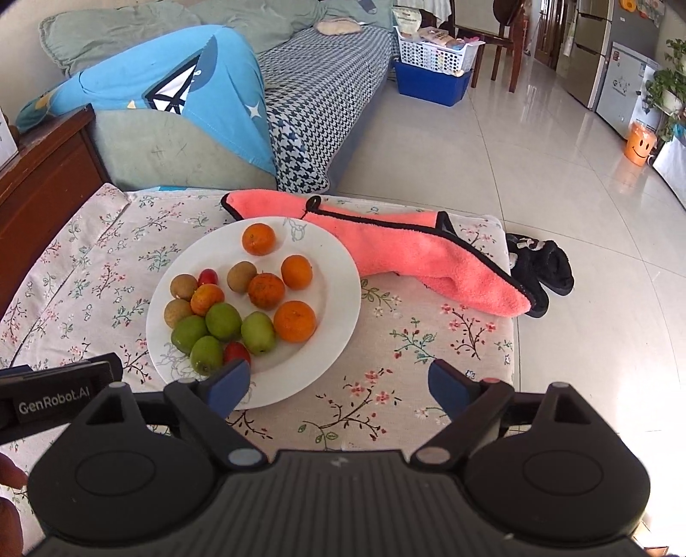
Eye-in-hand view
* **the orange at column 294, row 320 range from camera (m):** 0.238
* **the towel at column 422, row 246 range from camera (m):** 0.270
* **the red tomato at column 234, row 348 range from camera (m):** 0.235
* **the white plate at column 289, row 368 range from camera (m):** 0.234
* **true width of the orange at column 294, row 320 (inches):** 1.3
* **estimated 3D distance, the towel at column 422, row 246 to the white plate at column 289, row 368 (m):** 0.151
